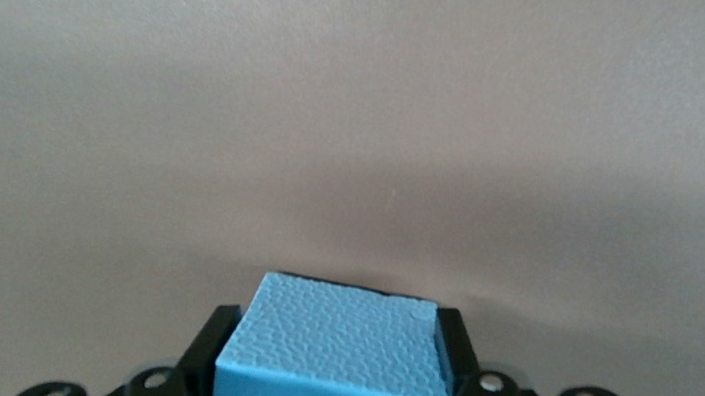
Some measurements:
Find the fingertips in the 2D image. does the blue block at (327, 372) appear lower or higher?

lower

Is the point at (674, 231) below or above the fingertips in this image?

above

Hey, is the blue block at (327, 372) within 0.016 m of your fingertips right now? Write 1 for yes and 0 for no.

0

